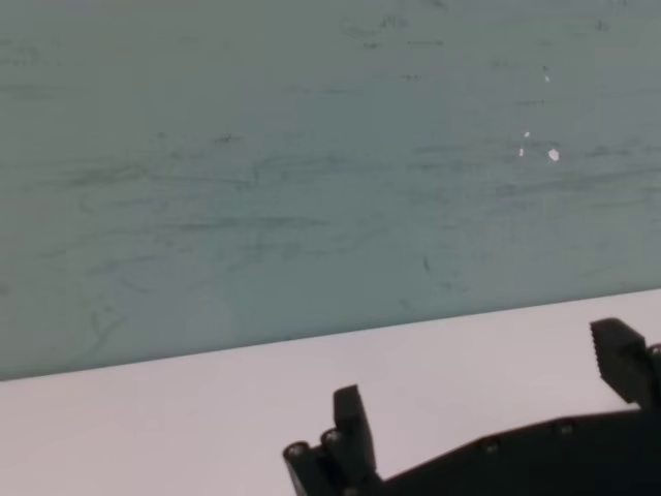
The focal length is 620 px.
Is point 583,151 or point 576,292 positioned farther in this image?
point 576,292

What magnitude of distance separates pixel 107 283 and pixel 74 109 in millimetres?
127

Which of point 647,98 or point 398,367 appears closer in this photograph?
point 398,367

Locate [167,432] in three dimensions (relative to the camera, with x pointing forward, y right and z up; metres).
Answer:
(0.382, -0.104, -0.106)

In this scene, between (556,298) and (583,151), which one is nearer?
(583,151)

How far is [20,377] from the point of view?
481mm

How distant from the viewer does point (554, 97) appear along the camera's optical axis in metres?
0.474

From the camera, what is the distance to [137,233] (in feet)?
1.510

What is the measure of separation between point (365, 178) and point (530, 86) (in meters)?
0.141

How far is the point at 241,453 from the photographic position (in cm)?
35.2

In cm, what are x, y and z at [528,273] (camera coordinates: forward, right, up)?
(51.2, 15.6, -1.1)

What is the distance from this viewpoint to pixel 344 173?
18.43 inches

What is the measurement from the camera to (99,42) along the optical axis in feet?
1.382

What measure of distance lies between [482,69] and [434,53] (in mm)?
39

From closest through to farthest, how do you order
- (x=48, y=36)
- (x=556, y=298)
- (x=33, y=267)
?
(x=48, y=36), (x=33, y=267), (x=556, y=298)

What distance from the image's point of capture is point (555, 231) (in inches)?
19.87

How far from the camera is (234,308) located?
1.596ft

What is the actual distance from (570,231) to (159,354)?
0.343 metres

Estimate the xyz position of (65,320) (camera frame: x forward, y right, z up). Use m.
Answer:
(0.472, -0.205, -0.046)

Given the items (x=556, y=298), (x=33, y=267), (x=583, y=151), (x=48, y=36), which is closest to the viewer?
(x=48, y=36)

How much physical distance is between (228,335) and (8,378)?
0.169 m

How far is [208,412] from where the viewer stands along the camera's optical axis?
1.313 feet

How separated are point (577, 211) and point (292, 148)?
0.234 m
